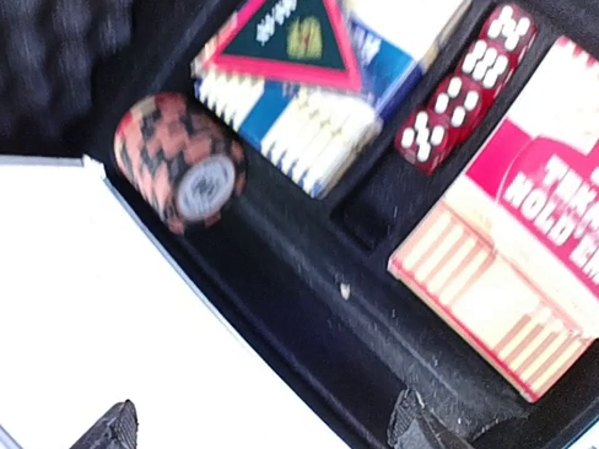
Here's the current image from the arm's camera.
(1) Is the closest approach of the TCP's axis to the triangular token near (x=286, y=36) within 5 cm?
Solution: no
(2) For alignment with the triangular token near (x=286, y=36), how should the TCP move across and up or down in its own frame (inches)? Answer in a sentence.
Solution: In the end effector's frame, pointing the fingers straight at the triangular token near (x=286, y=36) calls for a shift of 0.3 in to the right and 3.3 in up.
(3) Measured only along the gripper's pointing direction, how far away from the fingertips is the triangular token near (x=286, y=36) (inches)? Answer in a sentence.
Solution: The forward distance from the fingertips along the gripper's axis to the triangular token near (x=286, y=36) is 3.1 in.
